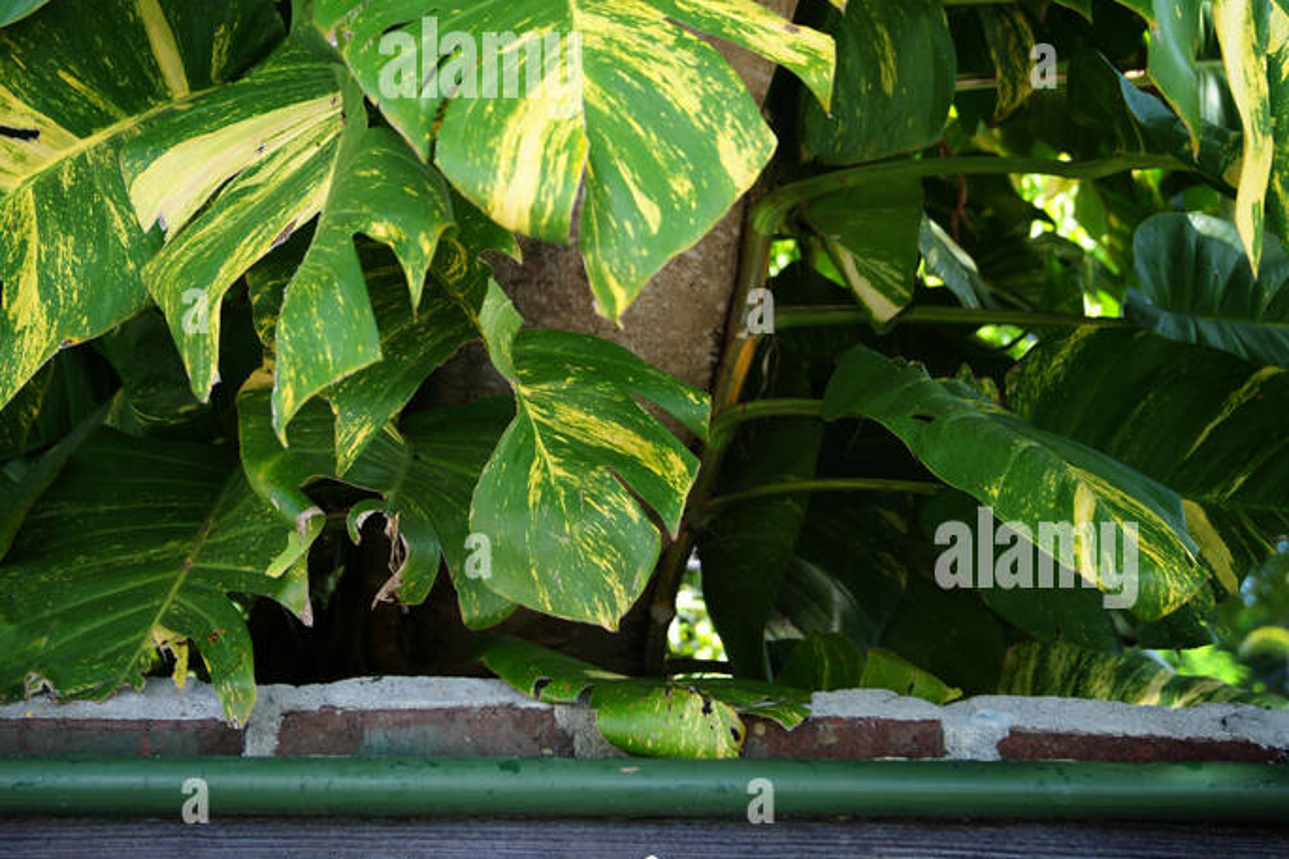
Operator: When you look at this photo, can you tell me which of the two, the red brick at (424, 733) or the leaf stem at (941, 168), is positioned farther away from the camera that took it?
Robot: the leaf stem
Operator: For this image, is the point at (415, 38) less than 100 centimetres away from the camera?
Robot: nope
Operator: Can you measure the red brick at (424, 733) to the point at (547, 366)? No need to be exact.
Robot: 26 centimetres
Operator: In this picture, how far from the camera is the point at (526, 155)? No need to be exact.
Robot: 171 centimetres
